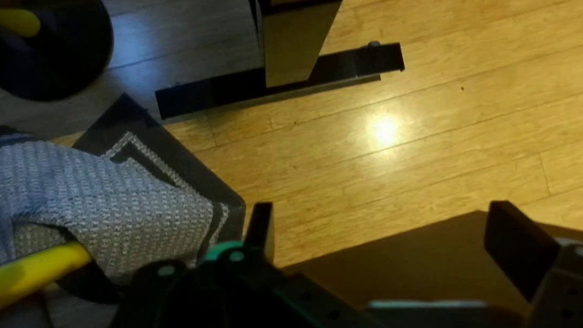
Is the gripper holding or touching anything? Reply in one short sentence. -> The gripper doesn't appear to be holding anything.
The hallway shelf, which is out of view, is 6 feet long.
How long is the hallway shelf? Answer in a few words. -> 6 feet long
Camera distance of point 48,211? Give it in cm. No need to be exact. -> That's 85 cm.
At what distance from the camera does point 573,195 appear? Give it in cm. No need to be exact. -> Around 120 cm.
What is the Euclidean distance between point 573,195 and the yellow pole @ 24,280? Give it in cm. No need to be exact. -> The distance is about 144 cm.
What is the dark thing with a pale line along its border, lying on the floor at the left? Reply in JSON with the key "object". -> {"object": "mat"}
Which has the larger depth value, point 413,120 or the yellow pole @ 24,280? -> Point 413,120 is more distant.
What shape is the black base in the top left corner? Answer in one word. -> Round
